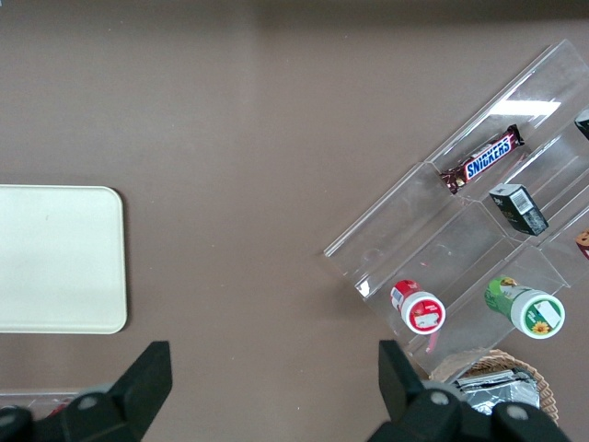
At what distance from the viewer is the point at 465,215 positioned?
24.14 inches

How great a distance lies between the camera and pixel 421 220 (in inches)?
24.28

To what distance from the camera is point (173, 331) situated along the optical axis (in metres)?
0.639

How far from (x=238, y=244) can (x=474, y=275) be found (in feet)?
1.325

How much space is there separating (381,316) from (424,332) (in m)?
0.172

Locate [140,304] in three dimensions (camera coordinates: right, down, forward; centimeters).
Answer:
(-27.6, 14.9, 63.4)

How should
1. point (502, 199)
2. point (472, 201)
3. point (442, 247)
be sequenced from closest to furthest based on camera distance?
point (502, 199)
point (472, 201)
point (442, 247)

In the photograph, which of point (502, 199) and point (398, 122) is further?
point (398, 122)

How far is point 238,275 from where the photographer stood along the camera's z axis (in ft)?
2.058

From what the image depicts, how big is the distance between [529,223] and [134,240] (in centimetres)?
60.1

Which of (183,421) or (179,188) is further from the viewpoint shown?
(183,421)

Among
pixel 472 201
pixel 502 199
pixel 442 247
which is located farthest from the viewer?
pixel 442 247

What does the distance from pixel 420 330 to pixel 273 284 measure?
0.261 meters

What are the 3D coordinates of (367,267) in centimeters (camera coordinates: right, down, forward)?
(11.5, 8.4, 62.4)

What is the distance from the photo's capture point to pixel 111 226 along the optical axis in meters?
0.615

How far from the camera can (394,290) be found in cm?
51.2

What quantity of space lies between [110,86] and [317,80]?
0.333 metres

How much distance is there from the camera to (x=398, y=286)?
0.502 metres

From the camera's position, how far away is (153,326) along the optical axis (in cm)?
63.8

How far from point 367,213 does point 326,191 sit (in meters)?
0.078

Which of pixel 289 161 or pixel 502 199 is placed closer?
pixel 502 199

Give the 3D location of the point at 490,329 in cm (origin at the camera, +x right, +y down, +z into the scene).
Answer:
(31.5, 18.3, 60.7)

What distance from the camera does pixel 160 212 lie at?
616mm
